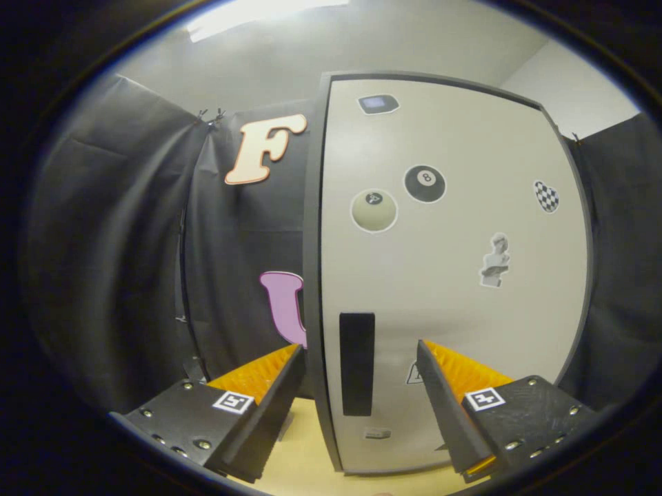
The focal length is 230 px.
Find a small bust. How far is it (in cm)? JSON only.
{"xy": [496, 260], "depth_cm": 20.8}
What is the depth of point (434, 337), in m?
0.202
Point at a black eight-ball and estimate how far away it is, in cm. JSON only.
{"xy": [425, 184], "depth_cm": 21.2}
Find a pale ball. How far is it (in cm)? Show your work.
Position in the image: (374, 211)
Edge pixels: (352, 211), (396, 211)
Span in pixels = 396 - 352 = 44 px
True span ≈ 4.2 cm
Depth = focal length · true span / span in pixels = 230 · 4.2 / 44 = 22.0 cm
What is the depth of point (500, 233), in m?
0.209
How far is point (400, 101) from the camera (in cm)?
22.1
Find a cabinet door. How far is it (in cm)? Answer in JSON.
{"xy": [470, 331], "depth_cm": 20.3}
